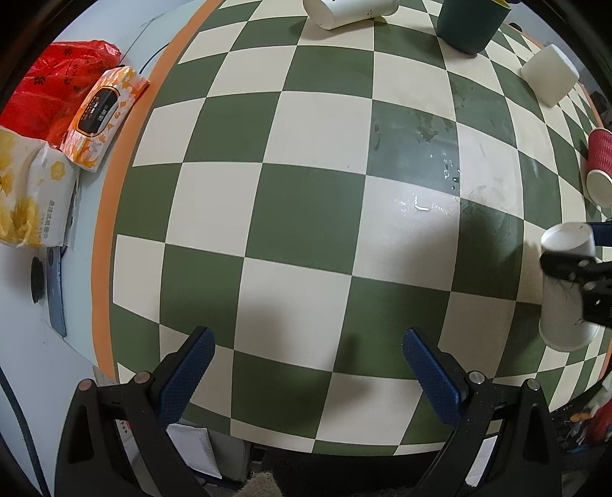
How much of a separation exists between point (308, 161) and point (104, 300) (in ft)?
0.805

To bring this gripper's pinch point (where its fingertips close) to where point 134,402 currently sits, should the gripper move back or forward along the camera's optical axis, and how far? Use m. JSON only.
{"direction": "back", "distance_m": 0.081}

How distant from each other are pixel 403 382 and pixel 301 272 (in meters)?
0.112

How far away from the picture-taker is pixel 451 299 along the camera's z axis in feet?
0.475

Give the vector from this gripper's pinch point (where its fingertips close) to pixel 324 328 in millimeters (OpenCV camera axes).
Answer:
(13, 10, 24)

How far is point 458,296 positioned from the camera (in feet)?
0.472

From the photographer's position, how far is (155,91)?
17.4cm

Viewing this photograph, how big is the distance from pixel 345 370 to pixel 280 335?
53mm

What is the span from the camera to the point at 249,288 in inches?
6.32

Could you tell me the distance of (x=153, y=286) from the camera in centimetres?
17.1

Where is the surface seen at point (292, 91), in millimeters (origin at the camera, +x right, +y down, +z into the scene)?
(-11, -141, 156)

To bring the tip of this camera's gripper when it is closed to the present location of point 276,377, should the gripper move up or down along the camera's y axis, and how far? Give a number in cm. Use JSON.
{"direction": "down", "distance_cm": 5.0}

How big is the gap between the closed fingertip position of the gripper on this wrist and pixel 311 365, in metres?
0.046

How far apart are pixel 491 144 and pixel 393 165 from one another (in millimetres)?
106

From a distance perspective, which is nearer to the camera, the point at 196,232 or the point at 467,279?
the point at 467,279

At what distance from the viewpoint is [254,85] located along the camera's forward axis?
0.526ft

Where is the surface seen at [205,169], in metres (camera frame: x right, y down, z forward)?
(-0.080, -0.074, 0.165)

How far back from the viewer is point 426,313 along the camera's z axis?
0.482 ft

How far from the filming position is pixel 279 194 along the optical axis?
0.518 feet

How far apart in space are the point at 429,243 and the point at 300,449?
7.79 inches

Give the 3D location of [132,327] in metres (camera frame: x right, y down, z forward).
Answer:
(-0.167, 0.063, 0.176)

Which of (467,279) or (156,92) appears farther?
(156,92)

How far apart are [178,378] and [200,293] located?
102 mm

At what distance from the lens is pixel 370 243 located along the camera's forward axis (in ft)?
0.497
